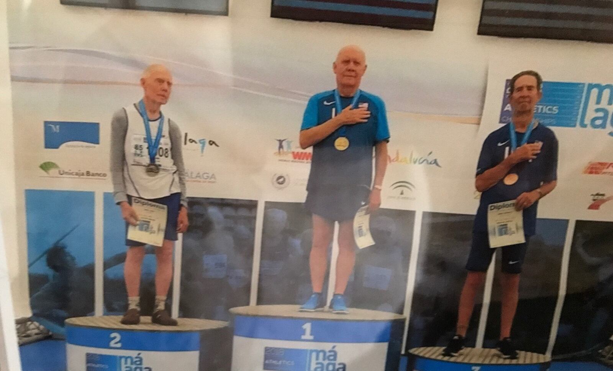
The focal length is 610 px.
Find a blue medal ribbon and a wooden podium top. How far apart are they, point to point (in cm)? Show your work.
Blue medal ribbon: at (148, 132), depth ≈ 377.3 cm
Wooden podium top: at (313, 314), depth ≈ 403.5 cm
Gap across the image ≈ 155.4 cm
Depth gap = 403.5 - 377.3 = 26.2 cm
Straight-line distance = sqrt(gap across the image^2 + depth gap^2) = sqrt(155.4^2 + 26.2^2) = 157.6 cm
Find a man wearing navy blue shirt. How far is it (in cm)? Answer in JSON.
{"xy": [507, 181], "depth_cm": 386.4}
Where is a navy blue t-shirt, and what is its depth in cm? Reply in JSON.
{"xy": [522, 169], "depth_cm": 385.1}
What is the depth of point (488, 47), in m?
3.686
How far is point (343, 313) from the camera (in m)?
4.033
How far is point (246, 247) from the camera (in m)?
3.946
